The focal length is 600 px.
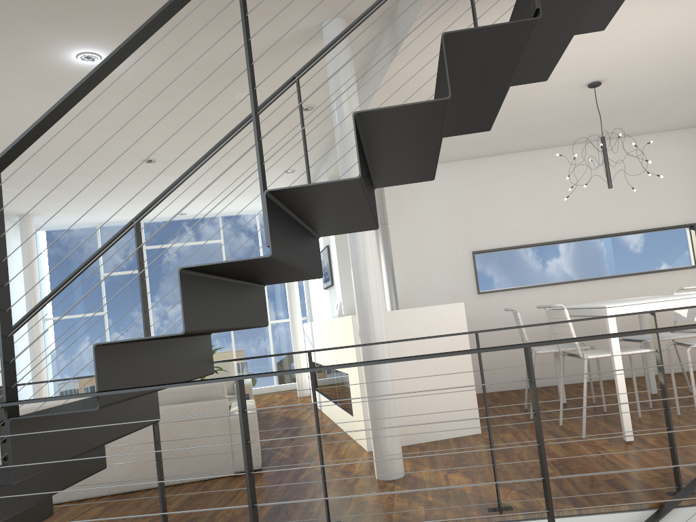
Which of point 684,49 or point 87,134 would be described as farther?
point 87,134

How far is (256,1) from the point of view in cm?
293

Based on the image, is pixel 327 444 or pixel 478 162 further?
pixel 478 162

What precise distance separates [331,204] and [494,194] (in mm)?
4199

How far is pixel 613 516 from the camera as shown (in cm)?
226

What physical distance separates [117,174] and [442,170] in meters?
3.04

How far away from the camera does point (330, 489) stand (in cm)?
296

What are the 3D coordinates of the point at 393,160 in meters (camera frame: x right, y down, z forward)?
(0.15, -0.39, 2.03)

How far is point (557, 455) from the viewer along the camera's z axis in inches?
122

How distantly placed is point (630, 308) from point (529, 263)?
2.53 metres

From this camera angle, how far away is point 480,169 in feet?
18.8

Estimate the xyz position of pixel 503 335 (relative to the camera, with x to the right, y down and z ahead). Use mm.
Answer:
(1445, 546, 5607)

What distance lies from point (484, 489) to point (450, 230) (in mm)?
3355

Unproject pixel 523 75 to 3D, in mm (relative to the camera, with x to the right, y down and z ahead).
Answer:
(667, -768, 2295)

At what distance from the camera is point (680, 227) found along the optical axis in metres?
5.52

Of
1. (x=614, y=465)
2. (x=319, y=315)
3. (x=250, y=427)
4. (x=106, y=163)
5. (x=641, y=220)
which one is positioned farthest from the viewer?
(x=319, y=315)

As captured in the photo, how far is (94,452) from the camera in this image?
7.85 feet

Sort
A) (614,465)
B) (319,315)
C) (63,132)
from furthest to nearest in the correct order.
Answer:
(319,315), (63,132), (614,465)

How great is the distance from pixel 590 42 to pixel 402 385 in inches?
89.8

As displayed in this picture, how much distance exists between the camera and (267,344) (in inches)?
317

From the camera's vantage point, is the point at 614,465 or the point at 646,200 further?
the point at 646,200

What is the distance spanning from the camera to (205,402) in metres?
3.50

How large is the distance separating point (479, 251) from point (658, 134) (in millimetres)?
1966
